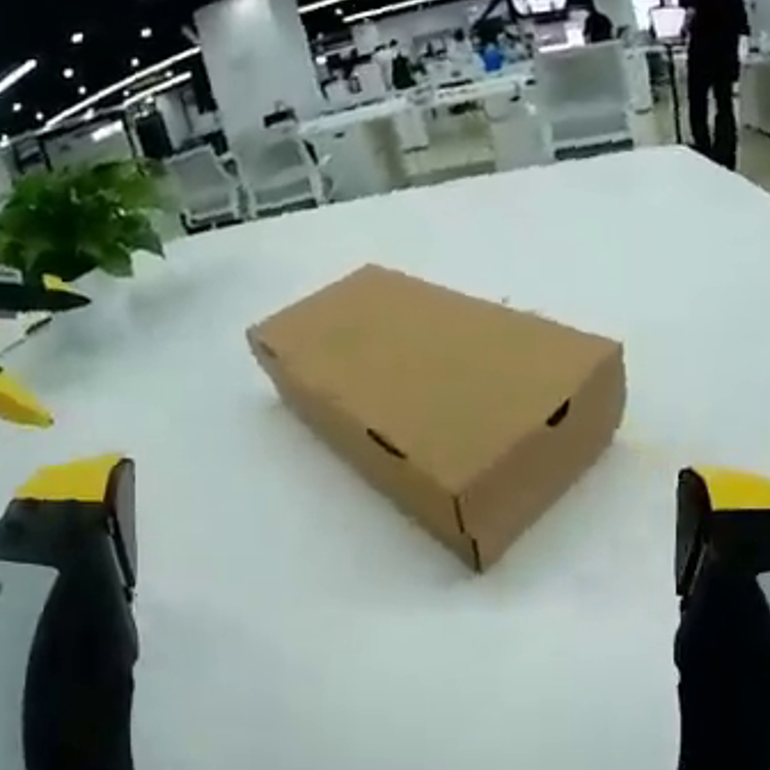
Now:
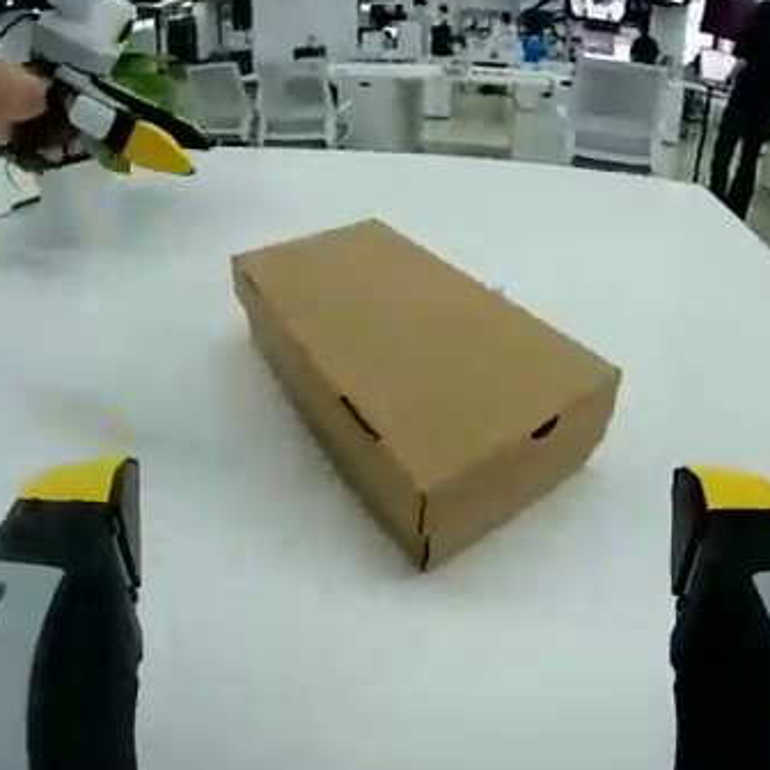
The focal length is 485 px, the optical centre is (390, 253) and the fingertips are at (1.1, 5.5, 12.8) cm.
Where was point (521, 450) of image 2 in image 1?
[539, 438]
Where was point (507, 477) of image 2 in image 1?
[533, 466]
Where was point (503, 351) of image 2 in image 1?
[507, 355]
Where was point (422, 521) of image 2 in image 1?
[461, 522]
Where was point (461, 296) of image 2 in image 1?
[461, 315]
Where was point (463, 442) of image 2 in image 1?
[484, 442]
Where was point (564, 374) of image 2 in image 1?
[568, 360]
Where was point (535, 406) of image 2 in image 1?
[547, 396]
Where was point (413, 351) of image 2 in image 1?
[425, 375]
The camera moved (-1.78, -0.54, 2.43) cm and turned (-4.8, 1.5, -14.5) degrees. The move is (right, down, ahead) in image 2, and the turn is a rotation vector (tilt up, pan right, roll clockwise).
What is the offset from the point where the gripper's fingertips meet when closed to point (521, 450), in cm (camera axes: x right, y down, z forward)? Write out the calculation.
In image 1: (539, 438)
Lens distortion: large, but it has little effect on this depth
Corrected for the turn = (539, 438) rotated by (4.8, -1.5, 14.5) degrees = (477, 421)
Shift in x = 477 - 521 = -44 px
Pixels from centre = 477 - 390 = 87 px
Depth = (focal length * move right - pixels from centre * move ahead) / shift = (485 * (-1.78) - 87 * 2.43) / (-44) = (-863.3 - 211.41) / (-44) = -1074.71 / (-44) = 24.4 cm
Right of the camera: about 7.1 cm
Down from the camera: about 10.8 cm
Offset = (right, down, depth) - fingertips = (7.1, 10.8, 24.4) - (1.1, 5.5, 12.8) = (6.0, 5.3, 11.6) cm
Is that point where the fingertips would close? no
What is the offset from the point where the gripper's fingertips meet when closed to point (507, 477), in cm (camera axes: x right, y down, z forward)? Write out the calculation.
In image 1: (533, 466)
Lens distortion: large, but it has little effect on this depth
Corrected for the turn = (533, 466) rotated by (4.8, -1.5, 14.5) degrees = (464, 444)
Shift in x = 464 - 507 = -43 px
Pixels from centre = 464 - 390 = 74 px
Depth = (focal length * move right - pixels from centre * move ahead) / shift = (485 * (-1.78) - 74 * 2.43) / (-43) = (-863.3 - 179.82) / (-43) = -1043.12 / (-43) = 24.3 cm
Right of the camera: about 6.5 cm
Down from the camera: about 12.5 cm
Offset = (right, down, depth) - fingertips = (6.5, 12.5, 24.3) - (1.1, 5.5, 12.8) = (5.4, 7.0, 11.5) cm
Is that point where the fingertips would close? no
